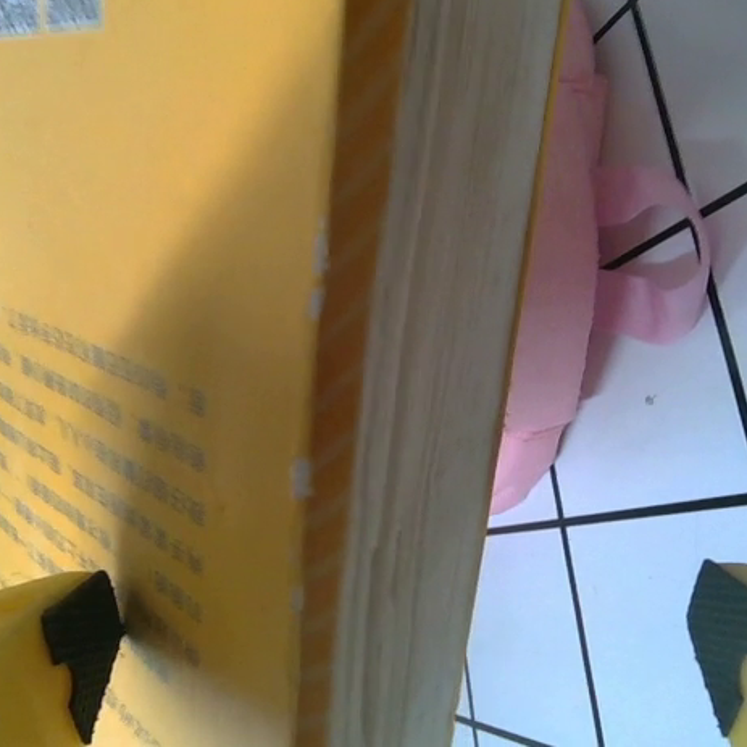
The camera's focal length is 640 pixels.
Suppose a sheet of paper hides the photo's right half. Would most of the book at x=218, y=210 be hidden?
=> no
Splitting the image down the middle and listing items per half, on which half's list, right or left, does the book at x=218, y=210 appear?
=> left
